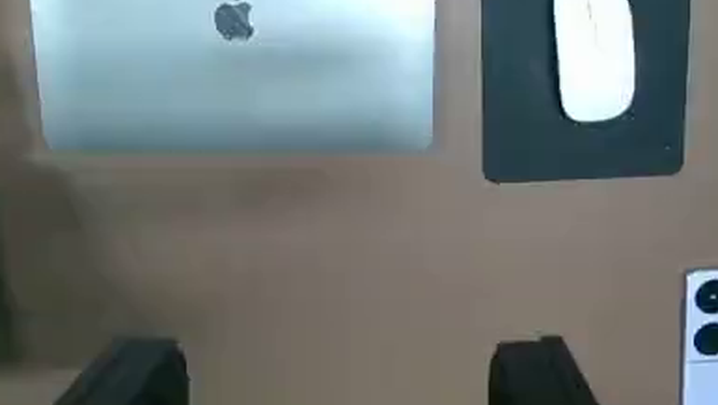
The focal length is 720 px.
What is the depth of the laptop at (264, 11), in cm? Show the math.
Real size ~ 30.4 cm
Endpoints: (32, 11), (433, 11)
Size in pixels = 433 - 32 = 401 px
Distance from the camera = focal length * real size / size in pixels = 720 * 30.4 / 401 = 54.6 cm
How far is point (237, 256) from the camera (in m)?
0.595
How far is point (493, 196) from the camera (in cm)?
59.0
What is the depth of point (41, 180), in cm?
57.7
